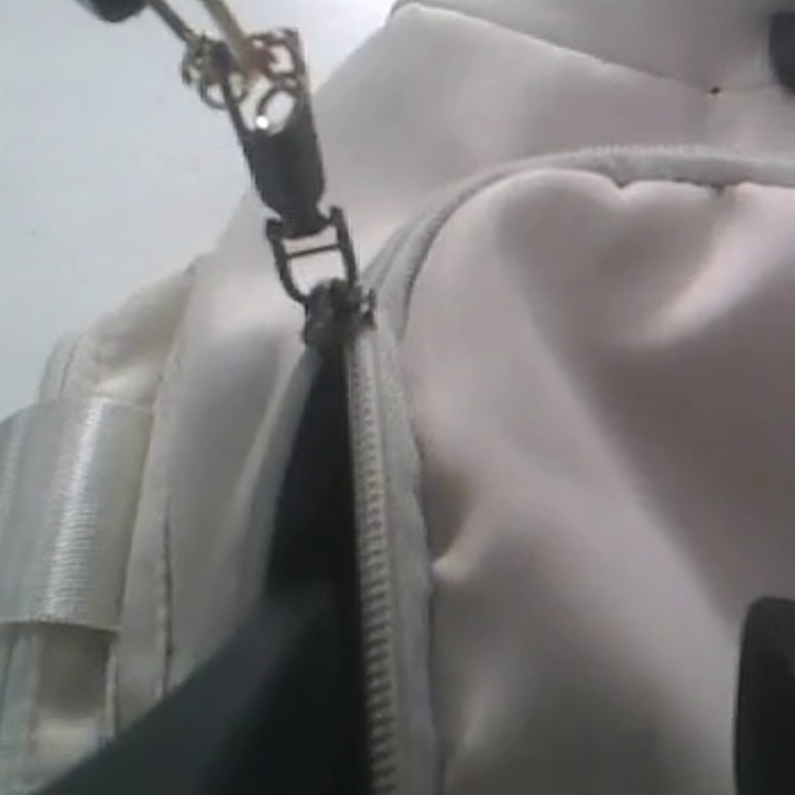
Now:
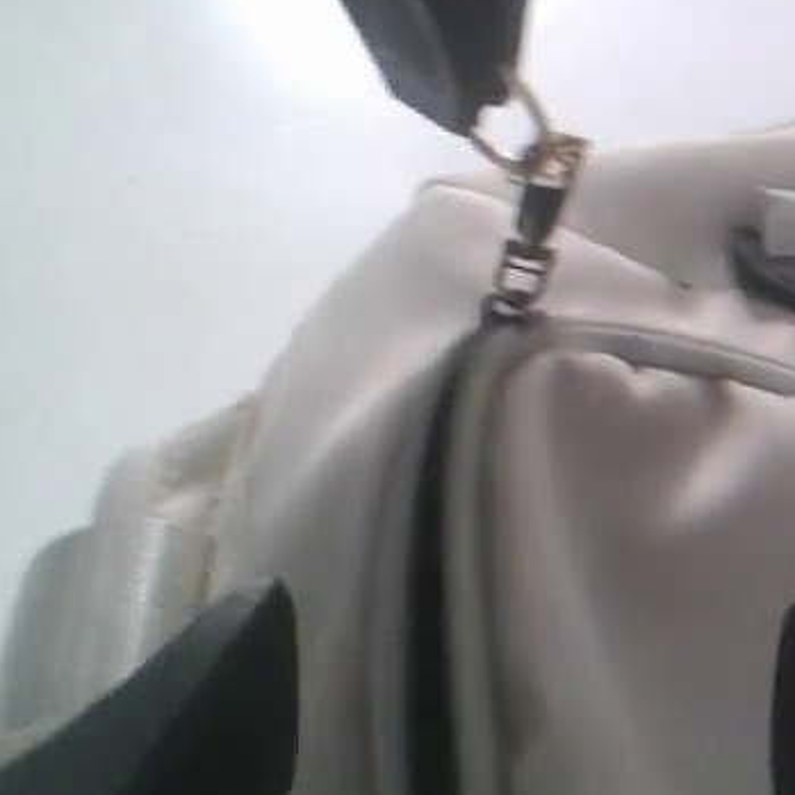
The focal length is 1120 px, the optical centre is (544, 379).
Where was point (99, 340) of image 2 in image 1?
[119, 262]
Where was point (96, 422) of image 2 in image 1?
hidden
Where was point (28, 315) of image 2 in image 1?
[46, 245]
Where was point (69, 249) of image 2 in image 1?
[83, 173]
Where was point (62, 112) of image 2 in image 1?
[68, 36]
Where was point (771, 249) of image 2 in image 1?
out of view
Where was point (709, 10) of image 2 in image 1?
out of view
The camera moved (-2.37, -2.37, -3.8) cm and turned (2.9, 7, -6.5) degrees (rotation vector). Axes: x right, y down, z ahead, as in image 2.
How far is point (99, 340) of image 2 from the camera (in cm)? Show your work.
Same point in image 1: (119, 262)
Lens distortion: small
Corrected for the turn = (119, 262) rotated by (-2.9, -7, 6.5) degrees = (-29, 256)
Disparity in x = -29 − 99 = -128 px
Pixels from centre = -29 − 544 = -573 px
Depth = (focal length × move right − pixels from centre × move ahead) ÷ disparity = (1120 × (-2.37) − (-573) × (-3.8)) ÷ (-128) = (-2654.4 − 2177.4) ÷ (-128) = -4831.8 ÷ (-128) = 37.7 cm
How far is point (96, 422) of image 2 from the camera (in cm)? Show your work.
Same point in image 1: hidden, so can't triangulate
Depth ≈ 36.0 cm
